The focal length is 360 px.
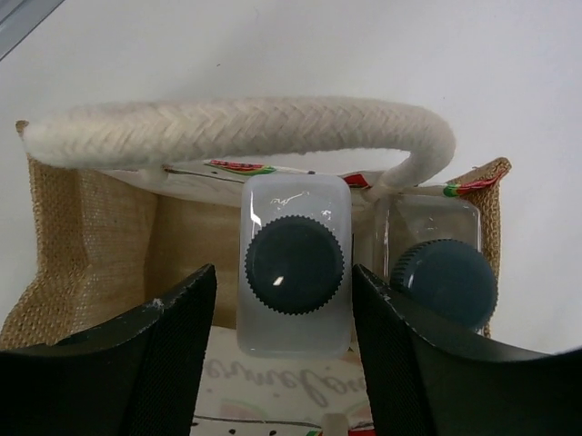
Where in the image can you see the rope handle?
[245, 127]

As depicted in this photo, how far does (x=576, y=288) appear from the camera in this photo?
0.975 ft

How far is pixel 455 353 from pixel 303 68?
0.309m

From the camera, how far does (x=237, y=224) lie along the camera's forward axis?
298mm

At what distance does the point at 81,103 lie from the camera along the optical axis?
1.052ft

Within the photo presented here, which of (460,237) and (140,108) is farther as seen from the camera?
(460,237)

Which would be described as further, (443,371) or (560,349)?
(560,349)

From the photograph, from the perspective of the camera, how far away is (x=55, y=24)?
331mm

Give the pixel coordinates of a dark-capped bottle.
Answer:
(293, 259)

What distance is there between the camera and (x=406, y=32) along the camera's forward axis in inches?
12.94

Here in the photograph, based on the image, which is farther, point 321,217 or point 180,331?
point 321,217

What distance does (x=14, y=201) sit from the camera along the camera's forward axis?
0.308 meters

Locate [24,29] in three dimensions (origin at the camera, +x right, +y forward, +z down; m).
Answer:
(-0.257, 0.339, -0.184)

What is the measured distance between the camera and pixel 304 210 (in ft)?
0.455

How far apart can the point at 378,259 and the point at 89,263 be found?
0.142m

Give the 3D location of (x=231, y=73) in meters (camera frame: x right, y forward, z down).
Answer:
(-0.054, 0.324, -0.135)

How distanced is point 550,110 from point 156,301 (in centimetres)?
37.0

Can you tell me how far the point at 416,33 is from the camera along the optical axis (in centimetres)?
32.9

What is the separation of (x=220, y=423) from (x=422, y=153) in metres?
0.163
